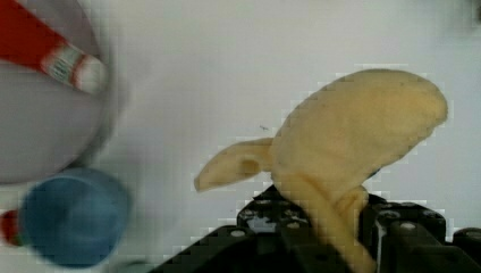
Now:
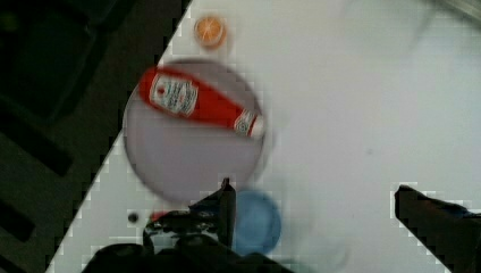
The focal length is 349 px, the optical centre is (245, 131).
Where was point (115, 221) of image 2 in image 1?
out of view
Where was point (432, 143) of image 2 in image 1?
out of view
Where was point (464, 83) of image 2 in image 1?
out of view
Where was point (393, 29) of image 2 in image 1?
out of view
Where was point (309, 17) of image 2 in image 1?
out of view
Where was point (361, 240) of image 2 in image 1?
out of view
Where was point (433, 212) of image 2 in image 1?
on the gripper
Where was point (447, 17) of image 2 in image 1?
out of view
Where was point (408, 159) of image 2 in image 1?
out of view
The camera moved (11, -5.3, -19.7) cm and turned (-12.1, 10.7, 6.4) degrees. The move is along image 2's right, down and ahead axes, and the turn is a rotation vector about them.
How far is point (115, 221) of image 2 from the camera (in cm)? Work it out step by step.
Same point in image 1: out of view, so can't triangulate
Depth by eye ≈ 58.2 cm
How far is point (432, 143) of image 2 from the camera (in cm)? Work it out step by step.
Same point in image 1: out of view, so can't triangulate
Depth by eye ≈ 59.3 cm
